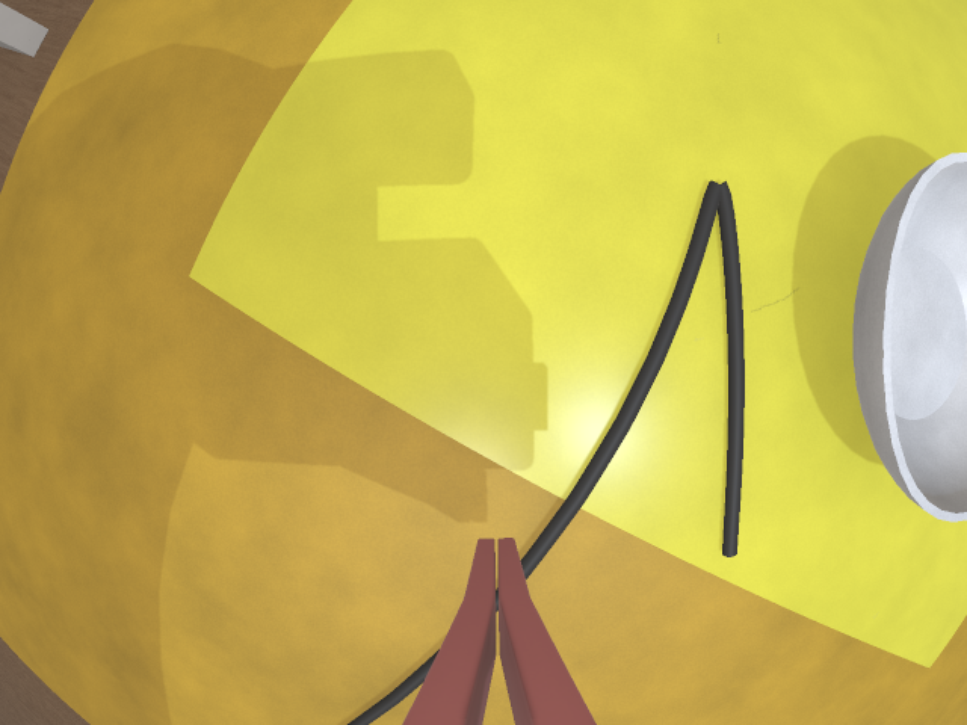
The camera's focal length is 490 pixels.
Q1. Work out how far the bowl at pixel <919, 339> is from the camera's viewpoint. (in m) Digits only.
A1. 0.129

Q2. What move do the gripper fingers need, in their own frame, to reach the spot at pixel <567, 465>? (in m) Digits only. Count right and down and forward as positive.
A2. [0.022, -0.018, 0.030]

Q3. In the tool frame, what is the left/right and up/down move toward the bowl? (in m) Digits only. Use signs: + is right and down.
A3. [0.159, -0.059]

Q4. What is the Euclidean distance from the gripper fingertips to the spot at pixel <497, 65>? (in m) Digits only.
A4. 0.146

